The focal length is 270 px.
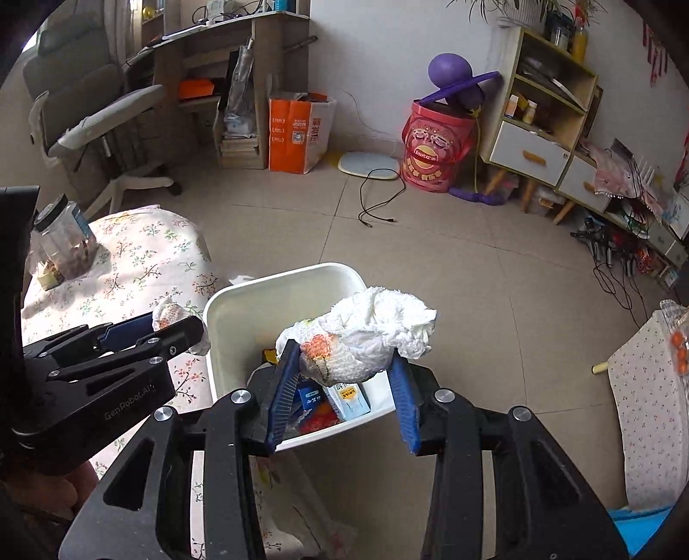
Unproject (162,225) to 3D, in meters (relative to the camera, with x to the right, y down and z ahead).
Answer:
(-0.371, -0.115, 0.439)

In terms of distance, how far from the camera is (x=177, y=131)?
1064 millimetres

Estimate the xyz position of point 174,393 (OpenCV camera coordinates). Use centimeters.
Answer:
(-7.3, 4.8, 8.9)

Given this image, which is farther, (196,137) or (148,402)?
(196,137)

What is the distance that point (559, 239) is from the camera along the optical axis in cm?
94.7

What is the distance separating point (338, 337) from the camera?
106mm

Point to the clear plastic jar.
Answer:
[65,246]

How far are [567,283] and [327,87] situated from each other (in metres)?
1.341

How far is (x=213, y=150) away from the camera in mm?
1231

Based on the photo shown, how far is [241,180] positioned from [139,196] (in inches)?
22.20

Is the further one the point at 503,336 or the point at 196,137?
the point at 196,137

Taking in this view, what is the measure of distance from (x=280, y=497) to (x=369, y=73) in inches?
55.48

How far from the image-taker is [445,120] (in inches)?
30.99

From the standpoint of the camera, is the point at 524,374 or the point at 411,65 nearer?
the point at 524,374

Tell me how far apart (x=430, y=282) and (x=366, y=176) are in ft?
1.868

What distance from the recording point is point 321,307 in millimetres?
422

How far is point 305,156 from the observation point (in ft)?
3.299

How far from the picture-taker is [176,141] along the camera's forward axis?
3.579 ft
